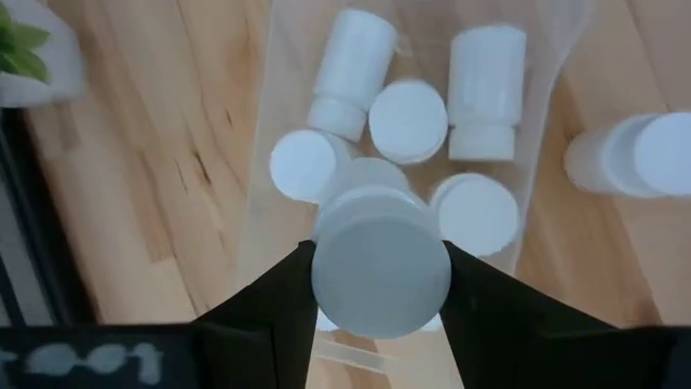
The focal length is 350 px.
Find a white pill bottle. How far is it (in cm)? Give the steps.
Pixel: (380, 269)
Opposite edges: (316, 247), (444, 247)
Apparent size = 444 - 316 = 128 px
Physical size ~ 3.2 cm
Depth = focal length * physical size / apparent size = 350 * 3.2 / 128 = 8.8 cm
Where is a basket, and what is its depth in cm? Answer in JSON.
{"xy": [262, 129], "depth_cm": 25.8}
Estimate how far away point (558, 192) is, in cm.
21.9
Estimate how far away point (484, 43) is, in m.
0.183
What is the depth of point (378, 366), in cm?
24.9
